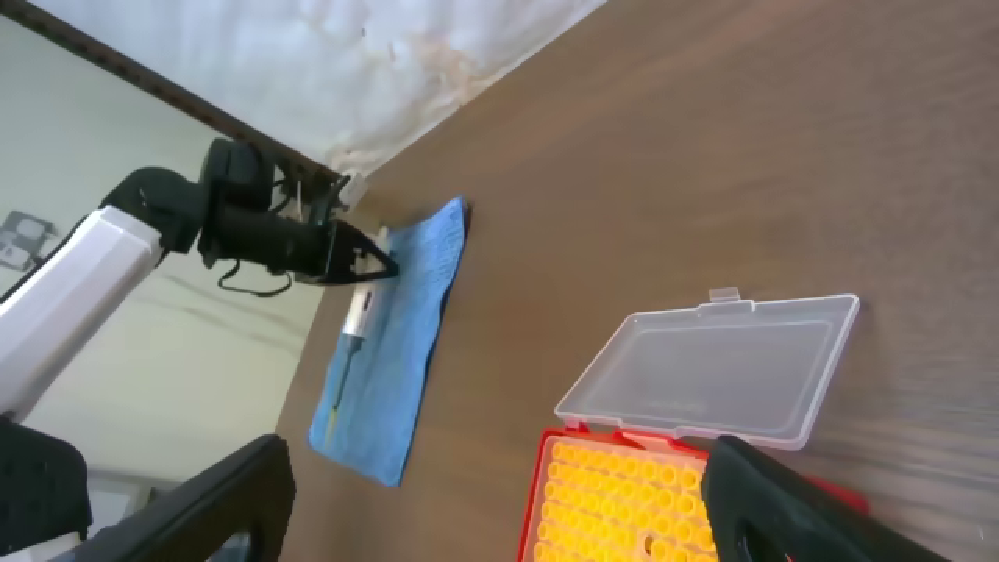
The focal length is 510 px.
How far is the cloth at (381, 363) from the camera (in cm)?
60.1
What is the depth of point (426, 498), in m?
0.428
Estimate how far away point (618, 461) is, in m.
0.215
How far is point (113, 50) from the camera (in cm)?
84.8
